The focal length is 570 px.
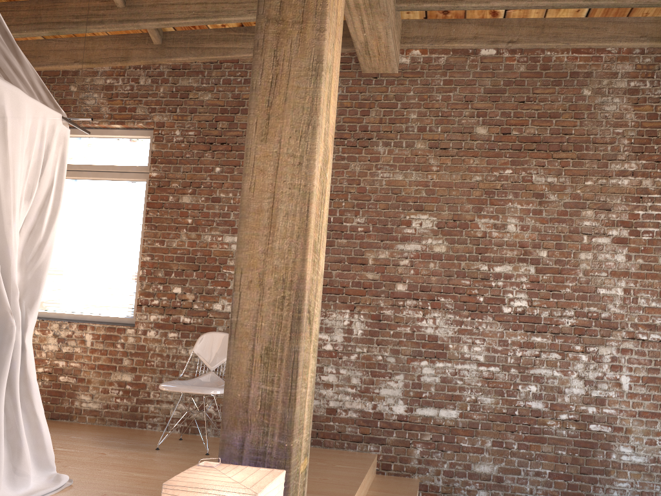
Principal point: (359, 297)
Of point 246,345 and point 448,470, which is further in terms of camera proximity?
point 448,470

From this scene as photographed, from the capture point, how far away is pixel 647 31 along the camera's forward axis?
176 inches

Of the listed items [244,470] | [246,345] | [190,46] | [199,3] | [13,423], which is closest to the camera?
[244,470]

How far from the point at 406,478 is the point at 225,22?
3873 mm

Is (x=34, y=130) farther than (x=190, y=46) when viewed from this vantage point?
No

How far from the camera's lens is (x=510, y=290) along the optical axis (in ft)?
15.0

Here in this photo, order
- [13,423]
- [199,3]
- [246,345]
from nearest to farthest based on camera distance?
[246,345] → [13,423] → [199,3]

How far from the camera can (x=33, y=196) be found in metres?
3.08

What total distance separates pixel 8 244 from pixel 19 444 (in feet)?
3.41

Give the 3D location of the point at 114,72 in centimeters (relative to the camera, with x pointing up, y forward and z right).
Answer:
(205, 520, -224)

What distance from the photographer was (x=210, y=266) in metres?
4.95

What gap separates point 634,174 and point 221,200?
11.2 ft

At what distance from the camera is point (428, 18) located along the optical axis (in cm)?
474

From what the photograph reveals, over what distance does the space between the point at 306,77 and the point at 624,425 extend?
12.0 feet

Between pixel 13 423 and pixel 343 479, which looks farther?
pixel 343 479

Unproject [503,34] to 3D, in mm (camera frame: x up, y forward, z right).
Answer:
(2142, 4644, 1168)

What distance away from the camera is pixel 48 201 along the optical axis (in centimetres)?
313

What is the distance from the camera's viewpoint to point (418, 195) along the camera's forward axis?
4.72 m

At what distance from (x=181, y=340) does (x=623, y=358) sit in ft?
11.9

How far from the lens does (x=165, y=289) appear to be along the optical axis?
4996 mm

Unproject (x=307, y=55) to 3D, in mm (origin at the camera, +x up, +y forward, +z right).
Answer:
(921, 2167, -199)

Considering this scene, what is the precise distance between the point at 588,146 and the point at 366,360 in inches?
97.4

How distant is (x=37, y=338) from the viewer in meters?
5.15
